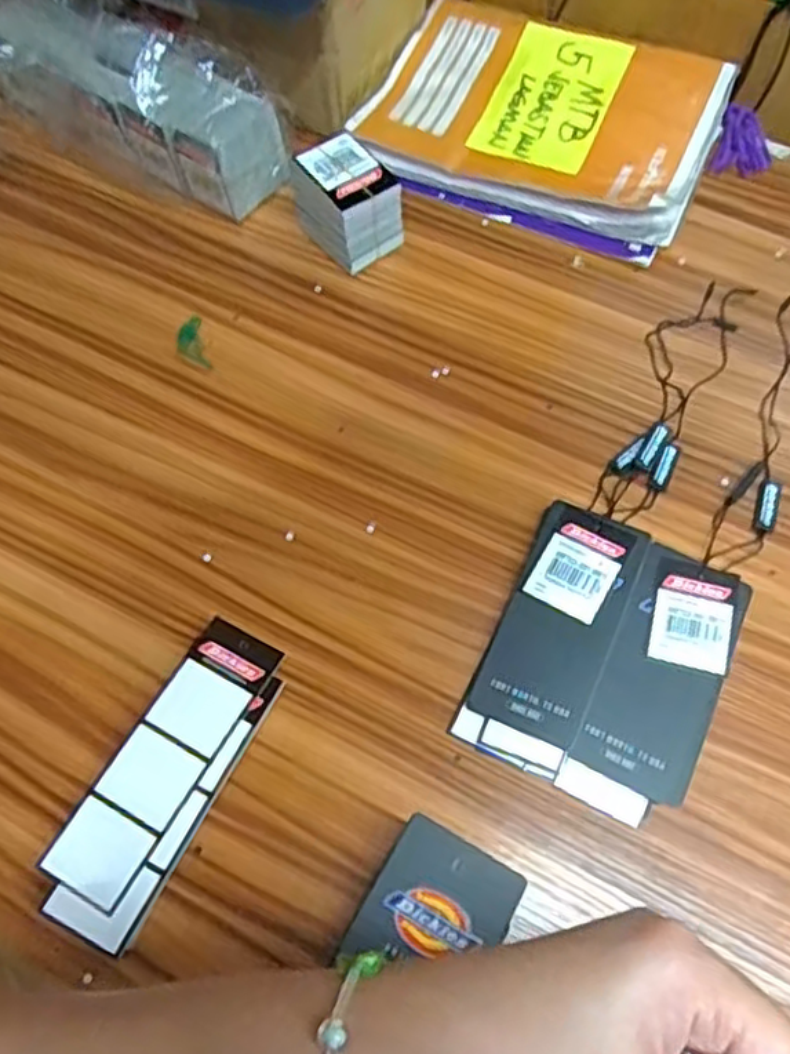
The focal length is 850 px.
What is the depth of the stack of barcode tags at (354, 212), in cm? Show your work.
Endpoints: (314, 145), (383, 258)
True size ≈ 7.4 cm
Size in the image = √((383 − 314)² + (258 − 145)²) = 132 px
Depth = focal length × true size / size in the image = 850 × 7.4 / 132 = 47.7 cm
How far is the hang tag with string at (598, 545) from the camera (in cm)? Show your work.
Endpoints: (711, 281), (501, 758)
True size ≈ 25.4 cm
Size in the image = √((711 − 501)² + (758 − 281)²) = 521 px
Depth = focal length × true size / size in the image = 850 × 25.4 / 521 = 41.4 cm
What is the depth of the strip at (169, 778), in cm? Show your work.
Endpoints: (246, 632), (72, 890)
True size ≈ 12.9 cm
Size in the image = √((246 − 72)² + (890 − 632)²) = 311 px
Depth = focal length × true size / size in the image = 850 × 12.9 / 311 = 35.3 cm
